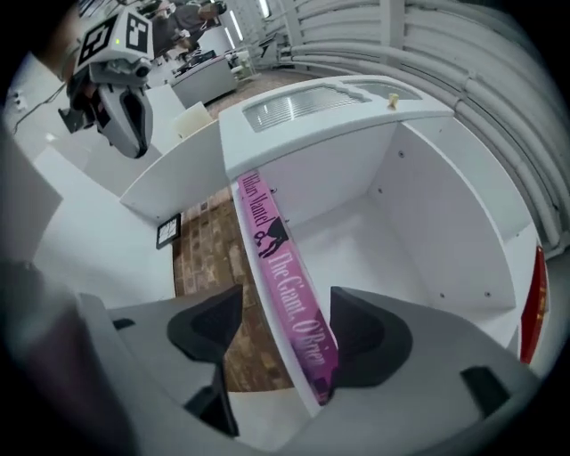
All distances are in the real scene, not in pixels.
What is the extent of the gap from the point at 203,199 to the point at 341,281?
1.918 ft

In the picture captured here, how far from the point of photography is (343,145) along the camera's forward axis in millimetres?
187

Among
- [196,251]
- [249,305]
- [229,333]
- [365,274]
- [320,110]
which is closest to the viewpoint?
[229,333]

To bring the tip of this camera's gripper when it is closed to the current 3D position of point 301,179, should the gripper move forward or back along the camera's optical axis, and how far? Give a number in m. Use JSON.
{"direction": "forward", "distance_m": 0.116}

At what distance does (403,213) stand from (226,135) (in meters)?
0.412

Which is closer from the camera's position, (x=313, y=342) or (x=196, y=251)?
(x=313, y=342)

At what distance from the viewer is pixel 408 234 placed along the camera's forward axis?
0.866ft

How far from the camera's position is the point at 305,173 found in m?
0.214

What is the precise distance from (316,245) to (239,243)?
282mm

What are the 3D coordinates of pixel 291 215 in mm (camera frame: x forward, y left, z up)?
(316, -16, 23)

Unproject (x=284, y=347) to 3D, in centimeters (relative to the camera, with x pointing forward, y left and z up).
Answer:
(8.3, 0.0, -9.6)

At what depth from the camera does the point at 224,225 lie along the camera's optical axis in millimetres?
521

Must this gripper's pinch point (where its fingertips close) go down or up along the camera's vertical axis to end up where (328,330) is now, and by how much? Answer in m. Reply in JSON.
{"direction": "down", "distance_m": 0.034}

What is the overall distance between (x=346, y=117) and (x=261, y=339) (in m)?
0.564

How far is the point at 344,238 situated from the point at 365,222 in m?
0.079

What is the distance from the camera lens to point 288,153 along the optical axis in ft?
0.554

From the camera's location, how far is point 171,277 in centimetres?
39.8

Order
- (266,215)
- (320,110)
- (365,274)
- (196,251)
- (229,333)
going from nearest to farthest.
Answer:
(229,333)
(266,215)
(320,110)
(365,274)
(196,251)

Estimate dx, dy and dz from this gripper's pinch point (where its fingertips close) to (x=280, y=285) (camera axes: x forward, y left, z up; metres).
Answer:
(-0.007, -0.003, 0.006)

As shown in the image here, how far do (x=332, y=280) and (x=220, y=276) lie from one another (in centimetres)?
37.8

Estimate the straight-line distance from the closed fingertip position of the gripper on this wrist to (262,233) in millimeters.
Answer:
49

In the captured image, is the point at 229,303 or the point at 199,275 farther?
the point at 199,275

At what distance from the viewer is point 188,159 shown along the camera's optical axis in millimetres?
351

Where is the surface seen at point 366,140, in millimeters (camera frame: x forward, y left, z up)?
(189, -141, 146)

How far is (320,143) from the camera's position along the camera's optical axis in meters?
0.172

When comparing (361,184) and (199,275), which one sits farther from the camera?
(199,275)

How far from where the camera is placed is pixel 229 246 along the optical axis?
18.91 inches
